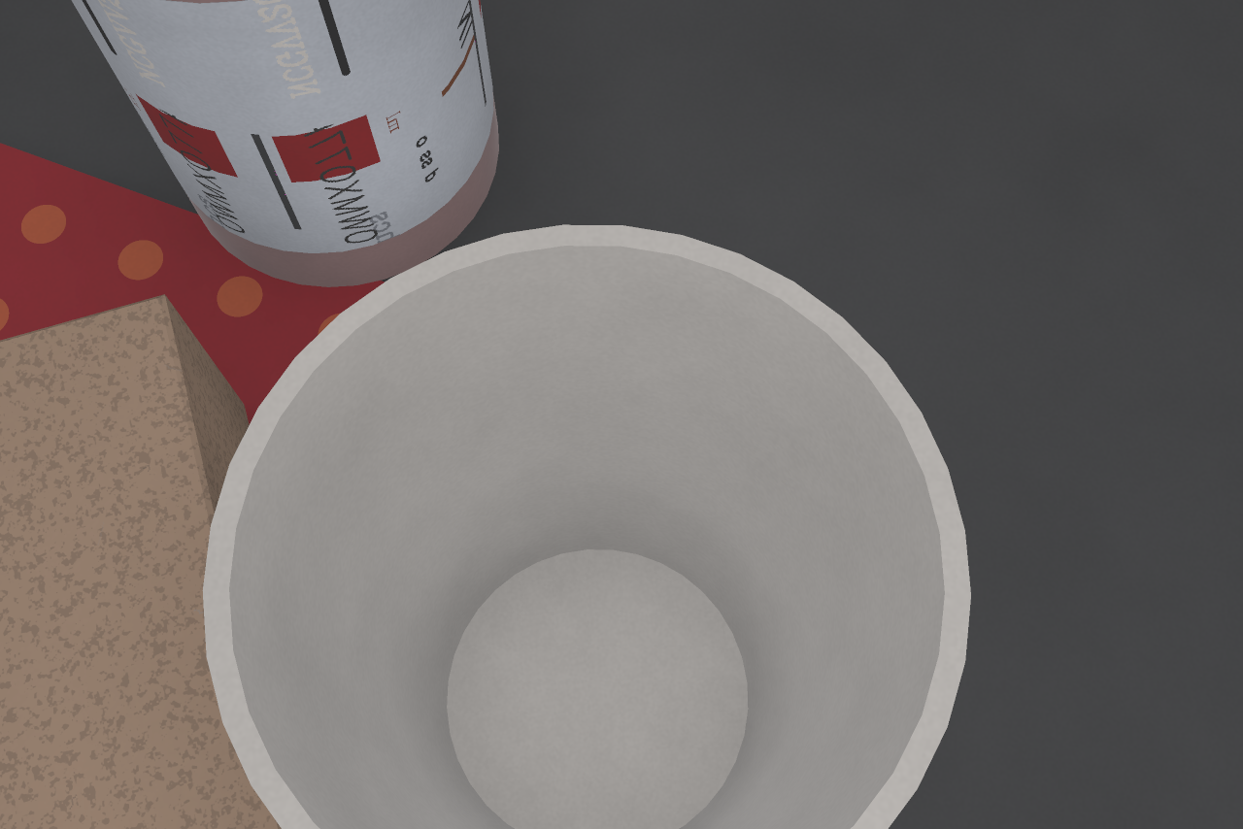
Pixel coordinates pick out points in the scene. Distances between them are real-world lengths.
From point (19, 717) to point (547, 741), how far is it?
0.294 feet

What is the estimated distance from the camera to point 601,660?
0.244m

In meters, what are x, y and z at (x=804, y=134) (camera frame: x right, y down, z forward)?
(0.041, -0.062, 0.290)

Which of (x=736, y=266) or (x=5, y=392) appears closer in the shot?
(x=736, y=266)

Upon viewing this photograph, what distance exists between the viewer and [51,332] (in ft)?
0.698

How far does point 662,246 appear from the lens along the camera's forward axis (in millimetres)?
165

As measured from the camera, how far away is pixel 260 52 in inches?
7.86

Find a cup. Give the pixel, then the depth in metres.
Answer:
[587, 553], 0.251 metres

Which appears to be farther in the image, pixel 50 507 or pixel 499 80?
pixel 499 80

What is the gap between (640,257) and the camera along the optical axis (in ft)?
0.547

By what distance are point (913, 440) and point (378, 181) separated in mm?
125

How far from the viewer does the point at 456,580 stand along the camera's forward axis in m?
0.231

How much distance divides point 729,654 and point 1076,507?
76mm

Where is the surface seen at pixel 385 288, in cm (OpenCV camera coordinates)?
(-2.9, -1.6, 16.3)

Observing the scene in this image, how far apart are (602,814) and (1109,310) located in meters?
0.147

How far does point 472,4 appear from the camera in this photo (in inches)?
9.22

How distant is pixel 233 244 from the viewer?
10.53 inches

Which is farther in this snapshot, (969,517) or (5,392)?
(969,517)
